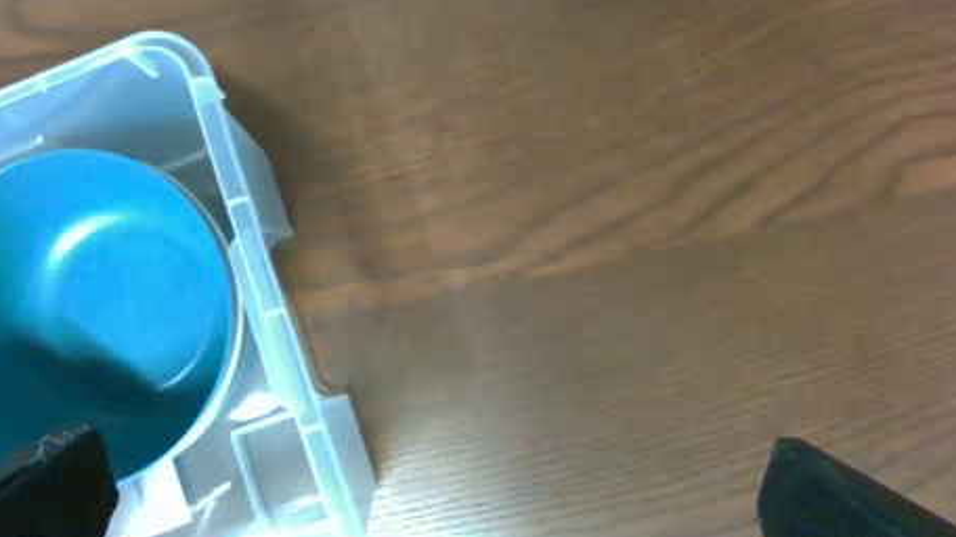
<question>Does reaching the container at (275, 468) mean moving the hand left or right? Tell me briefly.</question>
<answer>Left, judging by the image.</answer>
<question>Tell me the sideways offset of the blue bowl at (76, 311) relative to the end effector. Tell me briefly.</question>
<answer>Should be 20.6 centimetres to the left.</answer>
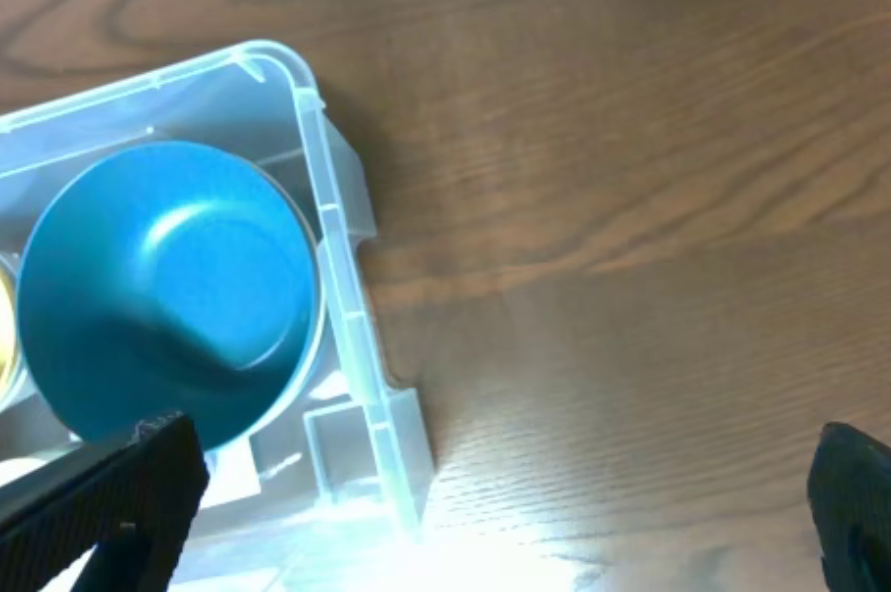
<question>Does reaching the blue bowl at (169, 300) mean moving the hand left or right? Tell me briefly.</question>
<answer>Left, judging by the image.</answer>
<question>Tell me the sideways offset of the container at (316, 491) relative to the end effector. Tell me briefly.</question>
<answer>Should be 11.9 centimetres to the left.</answer>
